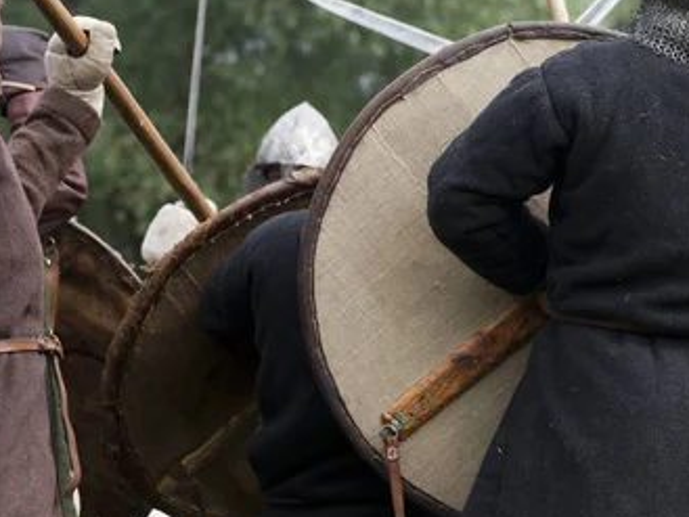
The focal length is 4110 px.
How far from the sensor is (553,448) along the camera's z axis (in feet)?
22.9

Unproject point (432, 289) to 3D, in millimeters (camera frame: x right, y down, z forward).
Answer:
(163, 58, 7618)

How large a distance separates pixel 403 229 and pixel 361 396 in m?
0.33

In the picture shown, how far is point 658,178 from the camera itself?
6.93 meters

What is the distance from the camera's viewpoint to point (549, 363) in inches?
280

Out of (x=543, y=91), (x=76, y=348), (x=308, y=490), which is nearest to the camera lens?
(x=543, y=91)

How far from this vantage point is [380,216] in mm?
7634

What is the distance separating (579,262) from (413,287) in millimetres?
608

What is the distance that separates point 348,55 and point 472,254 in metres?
33.0

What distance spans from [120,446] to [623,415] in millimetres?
2471

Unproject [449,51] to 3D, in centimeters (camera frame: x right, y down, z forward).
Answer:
(20, -39, 769)

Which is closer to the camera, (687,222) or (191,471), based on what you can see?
(687,222)

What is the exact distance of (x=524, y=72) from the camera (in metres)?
7.07

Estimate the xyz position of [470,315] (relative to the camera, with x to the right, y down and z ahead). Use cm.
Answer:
(23, 10, 760)

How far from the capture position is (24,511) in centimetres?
749

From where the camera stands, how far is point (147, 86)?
38.8 metres

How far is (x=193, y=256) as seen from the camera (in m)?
8.69

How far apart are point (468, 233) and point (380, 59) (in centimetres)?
3380

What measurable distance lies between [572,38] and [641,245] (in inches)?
34.8

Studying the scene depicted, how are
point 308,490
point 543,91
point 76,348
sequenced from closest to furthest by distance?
point 543,91
point 308,490
point 76,348

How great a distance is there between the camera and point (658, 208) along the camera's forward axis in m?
6.93

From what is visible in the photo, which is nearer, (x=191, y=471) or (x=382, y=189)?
(x=382, y=189)

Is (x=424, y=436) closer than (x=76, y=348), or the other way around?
(x=424, y=436)
